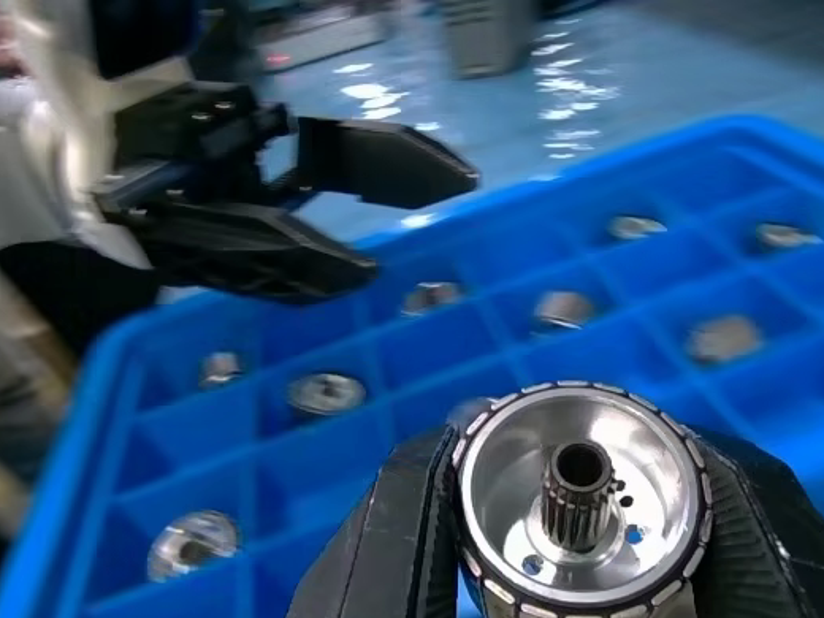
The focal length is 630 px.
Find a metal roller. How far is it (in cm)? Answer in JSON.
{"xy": [583, 515], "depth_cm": 7.6}
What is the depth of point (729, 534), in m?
0.075
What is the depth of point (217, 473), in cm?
22.8
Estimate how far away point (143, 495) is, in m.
0.229
